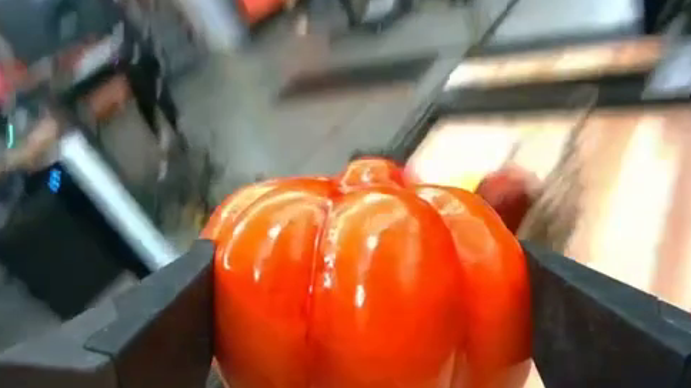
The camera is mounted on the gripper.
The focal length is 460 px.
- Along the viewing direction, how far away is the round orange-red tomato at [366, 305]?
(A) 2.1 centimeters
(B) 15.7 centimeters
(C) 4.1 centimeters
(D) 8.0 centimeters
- (D)
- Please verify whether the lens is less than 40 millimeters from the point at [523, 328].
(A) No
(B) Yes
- (A)
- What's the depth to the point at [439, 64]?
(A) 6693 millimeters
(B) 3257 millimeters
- (B)
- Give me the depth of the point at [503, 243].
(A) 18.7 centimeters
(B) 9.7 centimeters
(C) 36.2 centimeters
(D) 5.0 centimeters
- (B)
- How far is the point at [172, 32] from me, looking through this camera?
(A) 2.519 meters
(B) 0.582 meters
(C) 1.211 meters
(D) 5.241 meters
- (D)
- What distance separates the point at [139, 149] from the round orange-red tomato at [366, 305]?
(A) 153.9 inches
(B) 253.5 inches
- (A)
